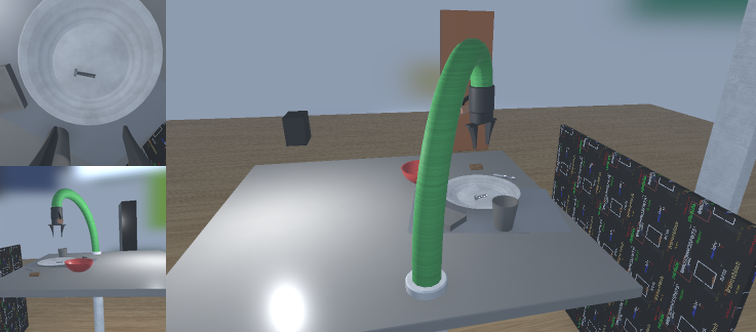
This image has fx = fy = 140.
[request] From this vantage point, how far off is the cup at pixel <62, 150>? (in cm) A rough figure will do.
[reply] 26
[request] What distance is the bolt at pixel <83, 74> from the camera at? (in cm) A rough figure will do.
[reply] 26
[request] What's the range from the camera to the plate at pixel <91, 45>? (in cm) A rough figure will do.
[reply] 25
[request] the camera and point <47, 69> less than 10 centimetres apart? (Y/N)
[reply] N
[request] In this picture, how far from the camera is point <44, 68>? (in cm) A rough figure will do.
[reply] 26
